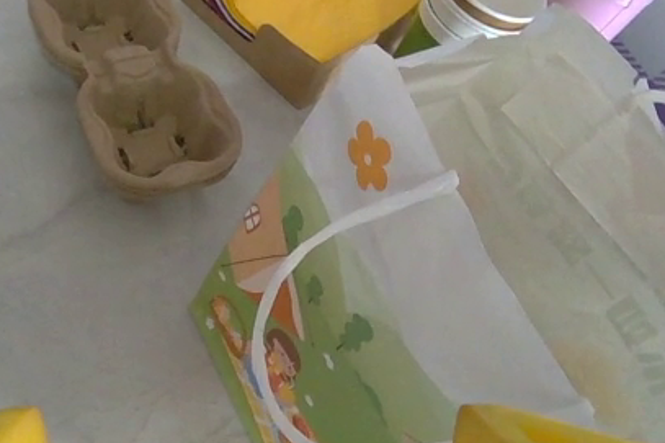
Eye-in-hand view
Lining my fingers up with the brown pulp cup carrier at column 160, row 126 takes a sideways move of 2.5 inches to the left.
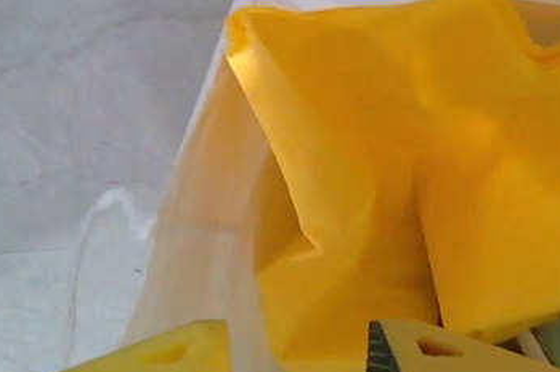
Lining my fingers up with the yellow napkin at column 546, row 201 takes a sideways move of 3.0 inches to the right.
